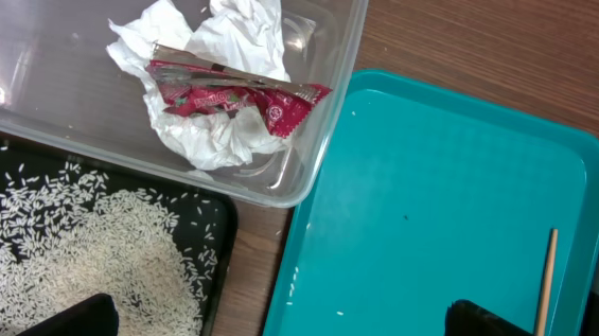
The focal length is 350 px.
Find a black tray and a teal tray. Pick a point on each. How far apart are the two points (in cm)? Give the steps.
Black tray: pixel (42, 158), depth ≈ 29.4 cm
Teal tray: pixel (455, 175), depth ≈ 33.6 cm
Offset in the image plane ≈ 37.6 cm
Depth offset = 33.6 − 29.4 = 4.2 cm
Total distance = √(offset in the image plane² + depth offset²) = √(37.6² + 4.2²) = 37.8 cm
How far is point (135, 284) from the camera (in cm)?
30.2
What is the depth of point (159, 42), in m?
0.270
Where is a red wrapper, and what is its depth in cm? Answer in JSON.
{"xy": [203, 90], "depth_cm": 25.7}
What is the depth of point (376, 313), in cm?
32.8
